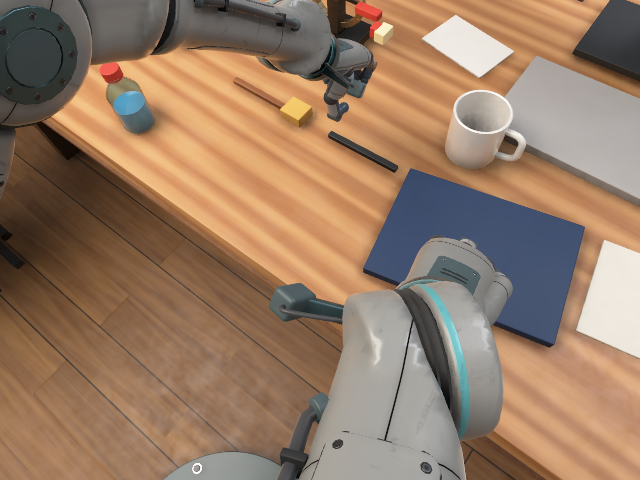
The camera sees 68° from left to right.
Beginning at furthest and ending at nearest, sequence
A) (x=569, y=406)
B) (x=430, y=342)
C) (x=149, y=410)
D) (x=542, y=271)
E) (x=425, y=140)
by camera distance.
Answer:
(x=149, y=410) → (x=425, y=140) → (x=542, y=271) → (x=569, y=406) → (x=430, y=342)

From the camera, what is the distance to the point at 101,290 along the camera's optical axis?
5.121ft

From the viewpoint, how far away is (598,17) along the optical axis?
3.022ft

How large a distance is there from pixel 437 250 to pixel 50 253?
1.626m

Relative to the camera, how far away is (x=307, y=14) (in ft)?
1.690

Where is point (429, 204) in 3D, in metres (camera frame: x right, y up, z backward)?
(0.174, 0.056, -0.754)

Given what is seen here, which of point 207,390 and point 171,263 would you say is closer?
point 207,390

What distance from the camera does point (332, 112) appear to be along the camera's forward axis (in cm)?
70.3

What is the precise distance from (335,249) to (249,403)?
80.1 centimetres

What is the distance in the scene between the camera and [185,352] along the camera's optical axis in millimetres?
1448

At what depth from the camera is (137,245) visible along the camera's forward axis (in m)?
1.632

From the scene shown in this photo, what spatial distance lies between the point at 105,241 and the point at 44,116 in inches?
58.36

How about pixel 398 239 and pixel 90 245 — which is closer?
pixel 398 239

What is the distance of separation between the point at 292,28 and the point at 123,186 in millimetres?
1445

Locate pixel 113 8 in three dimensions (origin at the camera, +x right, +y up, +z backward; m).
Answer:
(-0.131, 0.147, -0.302)

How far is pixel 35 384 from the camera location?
1430 mm

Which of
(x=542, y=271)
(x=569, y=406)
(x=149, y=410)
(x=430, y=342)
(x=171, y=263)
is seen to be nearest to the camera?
(x=430, y=342)

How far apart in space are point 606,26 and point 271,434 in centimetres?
124.1

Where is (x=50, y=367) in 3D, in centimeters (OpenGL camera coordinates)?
(-82.2, -38.9, -145.1)

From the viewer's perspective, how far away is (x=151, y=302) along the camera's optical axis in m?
1.531

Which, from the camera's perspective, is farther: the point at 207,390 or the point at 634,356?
the point at 207,390

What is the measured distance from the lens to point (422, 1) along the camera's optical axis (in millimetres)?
1006

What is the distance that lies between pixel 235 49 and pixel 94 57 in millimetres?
149
